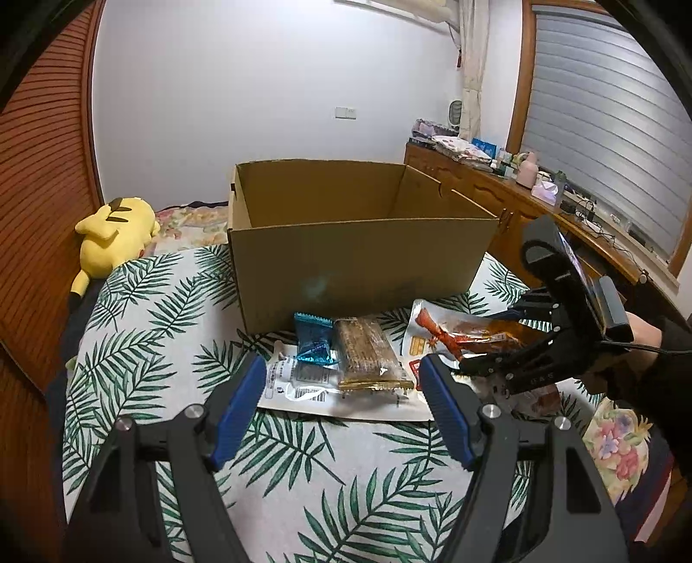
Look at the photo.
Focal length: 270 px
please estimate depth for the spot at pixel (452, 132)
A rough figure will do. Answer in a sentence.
Seen from the camera, the spot at pixel (452, 132) lies at a depth of 1.8 metres.

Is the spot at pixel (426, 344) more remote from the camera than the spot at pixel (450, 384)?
Yes.

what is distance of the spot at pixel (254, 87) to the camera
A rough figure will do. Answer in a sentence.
The estimated depth of the spot at pixel (254, 87) from the camera is 1.3 metres.

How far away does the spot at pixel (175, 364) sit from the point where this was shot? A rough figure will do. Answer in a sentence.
Relative to the camera, the spot at pixel (175, 364) sits at a depth of 0.2 metres.

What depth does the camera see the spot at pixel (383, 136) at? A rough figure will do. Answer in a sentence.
The spot at pixel (383, 136) is at a depth of 1.9 metres.

